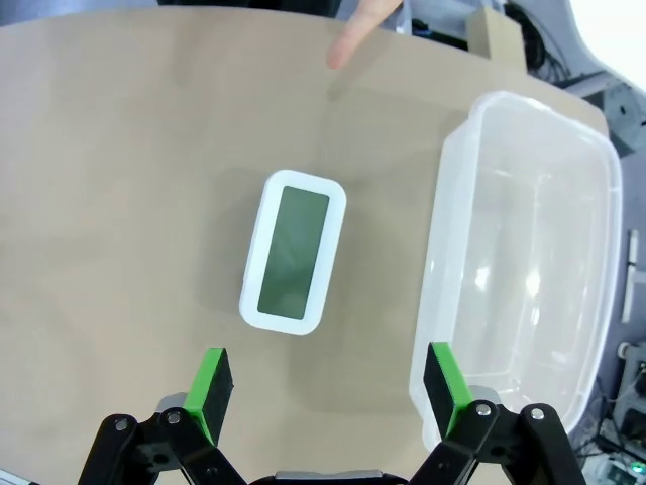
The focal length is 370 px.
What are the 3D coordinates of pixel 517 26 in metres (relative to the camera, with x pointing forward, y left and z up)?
(1.115, -0.762, 0.878)

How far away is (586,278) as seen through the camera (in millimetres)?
339

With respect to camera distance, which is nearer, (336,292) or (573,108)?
(336,292)

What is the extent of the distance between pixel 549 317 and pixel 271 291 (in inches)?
13.13

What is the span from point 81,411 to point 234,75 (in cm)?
40.0

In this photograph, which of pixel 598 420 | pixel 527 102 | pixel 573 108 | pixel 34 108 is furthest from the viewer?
pixel 598 420

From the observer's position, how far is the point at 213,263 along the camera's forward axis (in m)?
0.341

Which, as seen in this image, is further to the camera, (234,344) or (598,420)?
(598,420)

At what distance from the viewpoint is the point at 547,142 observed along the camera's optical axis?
326 millimetres

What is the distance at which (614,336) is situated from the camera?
1600 mm

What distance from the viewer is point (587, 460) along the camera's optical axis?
5.106 ft

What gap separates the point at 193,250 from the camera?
33.7 centimetres

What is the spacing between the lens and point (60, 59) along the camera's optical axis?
0.295 meters

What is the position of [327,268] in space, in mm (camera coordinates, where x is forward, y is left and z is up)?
(314, -4, -15)

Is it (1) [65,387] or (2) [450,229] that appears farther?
(1) [65,387]

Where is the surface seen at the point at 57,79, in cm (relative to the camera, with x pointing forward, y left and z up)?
(29.7, 29.3, 18.8)

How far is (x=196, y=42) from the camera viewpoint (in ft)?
1.057

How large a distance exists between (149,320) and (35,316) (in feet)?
0.471

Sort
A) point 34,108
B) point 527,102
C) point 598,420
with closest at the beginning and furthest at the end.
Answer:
point 527,102, point 34,108, point 598,420

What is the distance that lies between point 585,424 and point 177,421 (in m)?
2.382

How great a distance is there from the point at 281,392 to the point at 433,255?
8.16 inches

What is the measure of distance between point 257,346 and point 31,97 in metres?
0.378

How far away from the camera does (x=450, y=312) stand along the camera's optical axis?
28.0 centimetres
